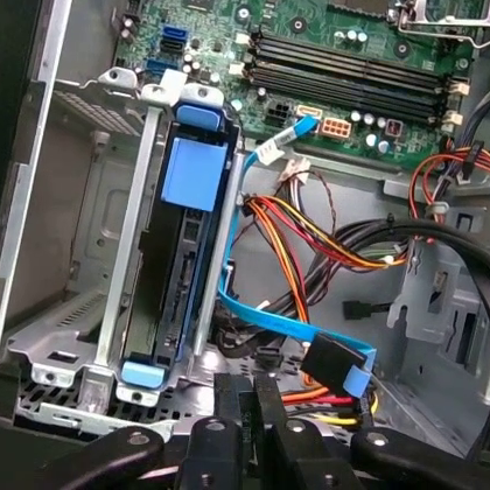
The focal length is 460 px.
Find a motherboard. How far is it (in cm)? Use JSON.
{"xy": [281, 18], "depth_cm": 32.1}
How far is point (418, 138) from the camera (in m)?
0.323
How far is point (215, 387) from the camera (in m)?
0.142
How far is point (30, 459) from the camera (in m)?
0.171
